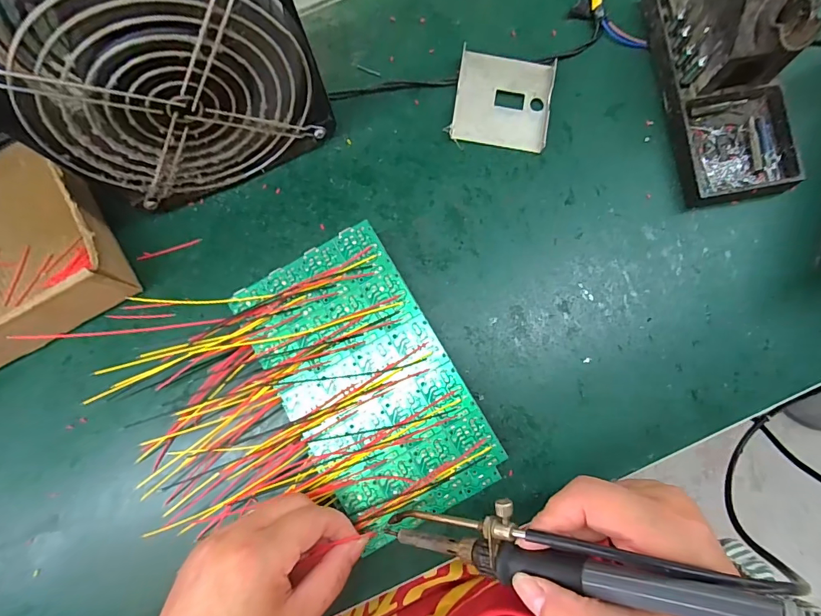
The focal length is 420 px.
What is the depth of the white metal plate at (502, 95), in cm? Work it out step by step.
Opposite edges: (455, 94), (549, 109)
True size ≈ 7.0 cm
Size in the image = √((549 - 455)² + (109 - 94)²) = 95 px
Depth = focal length · true size / size in the image = 420 · 7.0 / 95 = 30.9 cm
